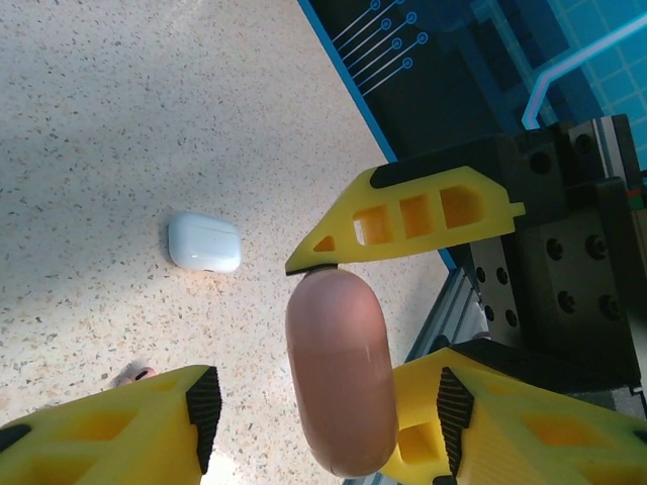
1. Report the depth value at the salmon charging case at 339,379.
0.093 m or so.
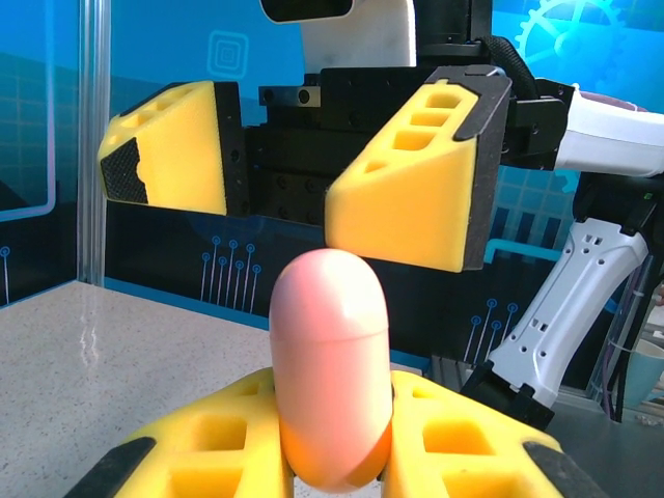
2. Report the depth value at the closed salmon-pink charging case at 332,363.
0.063 m or so.
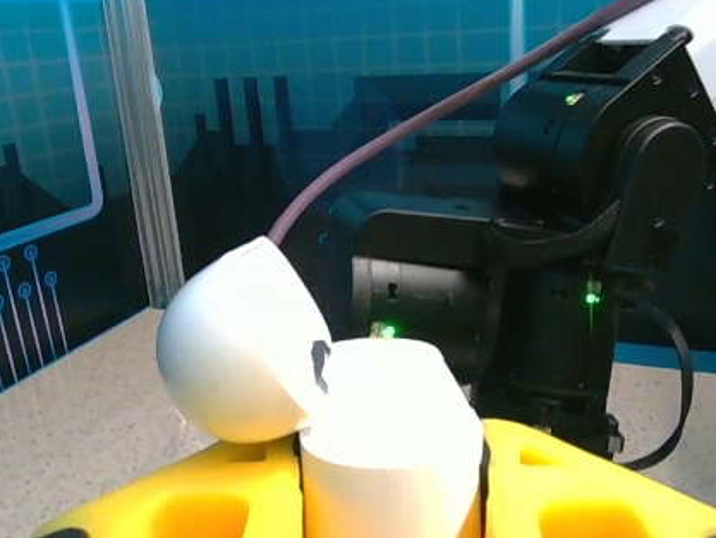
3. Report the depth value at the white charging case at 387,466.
0.068 m or so.
